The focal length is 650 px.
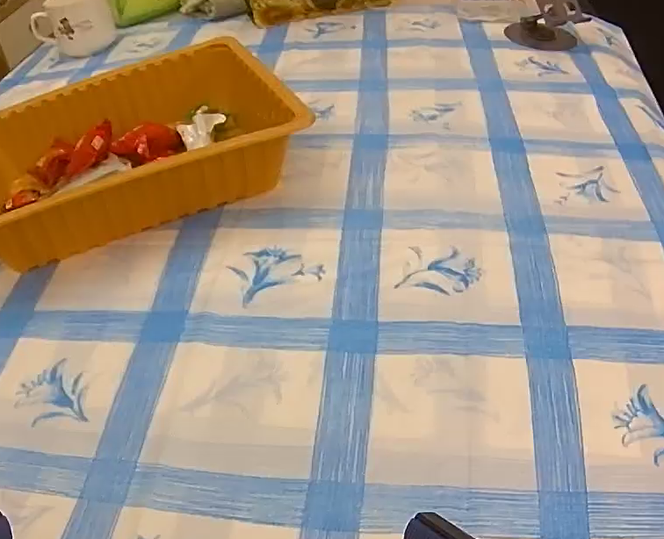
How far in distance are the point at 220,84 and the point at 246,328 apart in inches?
11.78

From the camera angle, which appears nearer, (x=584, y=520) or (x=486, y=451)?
(x=584, y=520)

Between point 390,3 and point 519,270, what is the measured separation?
1.732 ft

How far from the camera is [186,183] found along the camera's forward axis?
1.515ft

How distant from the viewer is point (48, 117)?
1.837 feet

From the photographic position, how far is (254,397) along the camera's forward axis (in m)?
0.359

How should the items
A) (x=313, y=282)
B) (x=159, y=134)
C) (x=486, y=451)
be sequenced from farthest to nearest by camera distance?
(x=159, y=134)
(x=313, y=282)
(x=486, y=451)

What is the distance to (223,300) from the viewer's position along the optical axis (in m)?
0.419

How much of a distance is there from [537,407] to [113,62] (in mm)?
661

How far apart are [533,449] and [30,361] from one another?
1.019ft

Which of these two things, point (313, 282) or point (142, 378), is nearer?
point (142, 378)

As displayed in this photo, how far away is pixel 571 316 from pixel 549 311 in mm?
14

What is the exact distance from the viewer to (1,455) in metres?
0.335

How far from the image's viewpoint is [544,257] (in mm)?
431

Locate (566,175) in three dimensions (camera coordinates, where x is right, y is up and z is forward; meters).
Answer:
(0.190, 0.079, 0.505)

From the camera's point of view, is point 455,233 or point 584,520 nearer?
point 584,520

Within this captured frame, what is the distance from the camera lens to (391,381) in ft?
1.189

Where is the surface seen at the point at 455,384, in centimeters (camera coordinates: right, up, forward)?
(6.9, -6.1, 35.7)

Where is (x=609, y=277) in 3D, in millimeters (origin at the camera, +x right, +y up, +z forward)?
(188, 0, 415)

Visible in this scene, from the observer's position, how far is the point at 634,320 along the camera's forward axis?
1.263ft

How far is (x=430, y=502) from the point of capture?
0.304m

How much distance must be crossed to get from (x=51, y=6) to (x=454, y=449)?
0.755 metres

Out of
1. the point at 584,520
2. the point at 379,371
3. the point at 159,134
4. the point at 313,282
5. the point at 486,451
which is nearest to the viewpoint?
the point at 584,520
